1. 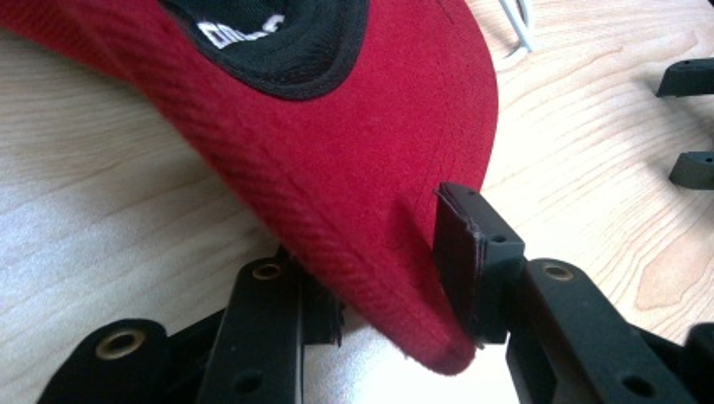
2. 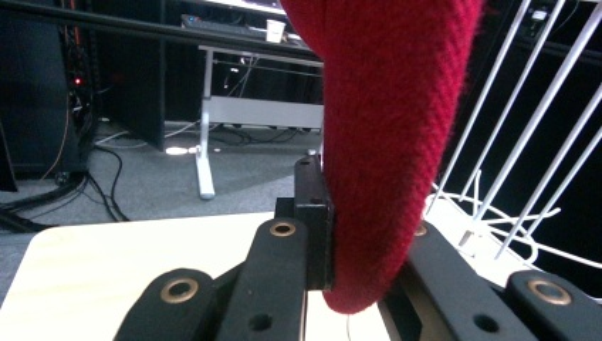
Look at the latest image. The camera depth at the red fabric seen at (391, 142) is 2.3 inches.
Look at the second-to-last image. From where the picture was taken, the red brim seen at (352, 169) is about 4.5 inches away.
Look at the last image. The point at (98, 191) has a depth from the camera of 53.3 inches.
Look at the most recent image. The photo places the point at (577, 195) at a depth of 40.3 inches.
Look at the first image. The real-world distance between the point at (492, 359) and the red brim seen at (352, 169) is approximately 3.3 inches.
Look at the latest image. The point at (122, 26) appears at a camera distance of 34.1 inches.
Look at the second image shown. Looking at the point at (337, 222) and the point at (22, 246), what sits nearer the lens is the point at (337, 222).
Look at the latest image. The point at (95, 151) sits 63.0 inches from the camera.
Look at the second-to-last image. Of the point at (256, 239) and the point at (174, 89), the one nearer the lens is the point at (174, 89).
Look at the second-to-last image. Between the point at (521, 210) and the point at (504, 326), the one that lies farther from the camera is the point at (521, 210).
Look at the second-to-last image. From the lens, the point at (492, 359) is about 5.1 inches away.
